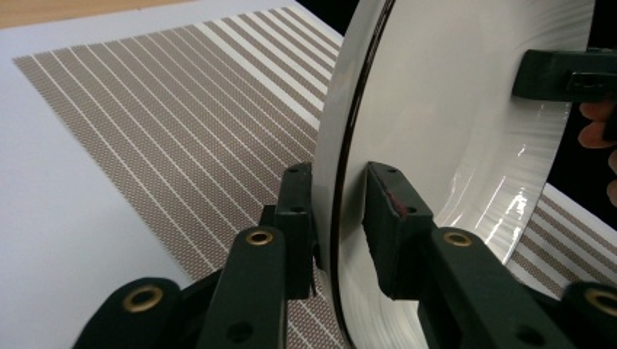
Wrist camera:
1. In this picture, how far from the camera is the spot at x=92, y=227, in inches?
about 7.1 in
2. What distance separates the spot at x=310, y=42 from the camera, in inches?
about 14.1 in
3. Estimate depth: the spot at x=240, y=47. [inches]
about 12.5 in
4. Depth estimate for the spot at x=60, y=118, please. [inches]
about 8.5 in
5. Along the viewing direction, how far away is the spot at x=53, y=70, in inches?
about 9.4 in
6. Is the spot at x=393, y=189 at a shallower depth than the spot at x=300, y=106?
yes
